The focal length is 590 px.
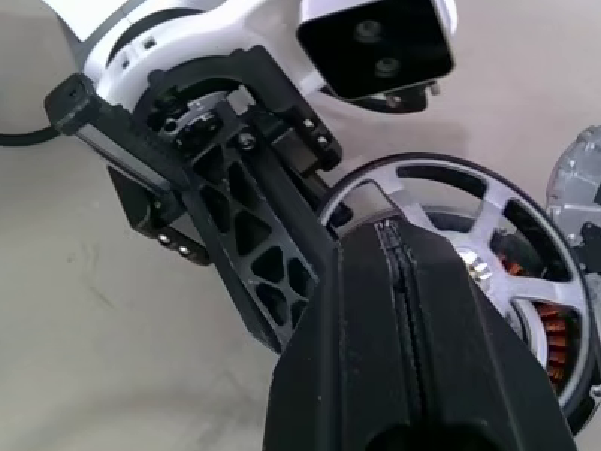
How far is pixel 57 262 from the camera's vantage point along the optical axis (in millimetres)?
216

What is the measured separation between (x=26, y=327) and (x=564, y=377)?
167 mm

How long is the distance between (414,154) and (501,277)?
4.6 cm

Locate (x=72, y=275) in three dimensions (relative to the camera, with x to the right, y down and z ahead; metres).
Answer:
(-0.080, 0.017, 0.212)

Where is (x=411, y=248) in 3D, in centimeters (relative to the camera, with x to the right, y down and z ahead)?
(1.5, 0.3, 8.0)

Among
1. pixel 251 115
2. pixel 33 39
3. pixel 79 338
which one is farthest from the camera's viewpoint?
pixel 33 39

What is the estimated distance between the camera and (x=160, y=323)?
0.20 meters

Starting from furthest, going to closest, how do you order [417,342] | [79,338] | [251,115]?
1. [79,338]
2. [251,115]
3. [417,342]

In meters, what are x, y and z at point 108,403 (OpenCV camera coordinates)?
(-0.057, 0.053, 0.181)

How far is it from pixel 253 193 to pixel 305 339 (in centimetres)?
7.9

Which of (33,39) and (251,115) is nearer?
(251,115)

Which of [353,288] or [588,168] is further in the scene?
[588,168]

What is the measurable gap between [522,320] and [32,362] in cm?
14.9

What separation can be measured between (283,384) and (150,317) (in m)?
0.14

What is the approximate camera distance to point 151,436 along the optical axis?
17.4 cm

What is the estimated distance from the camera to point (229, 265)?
0.14m

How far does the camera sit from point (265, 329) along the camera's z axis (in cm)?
13.8

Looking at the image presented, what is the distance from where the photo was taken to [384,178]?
0.585 feet

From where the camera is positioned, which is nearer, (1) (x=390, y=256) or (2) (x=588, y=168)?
(1) (x=390, y=256)

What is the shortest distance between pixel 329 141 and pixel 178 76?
4.5cm

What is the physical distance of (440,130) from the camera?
27.9 cm

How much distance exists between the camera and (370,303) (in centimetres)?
7.1

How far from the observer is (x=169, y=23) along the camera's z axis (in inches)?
6.69
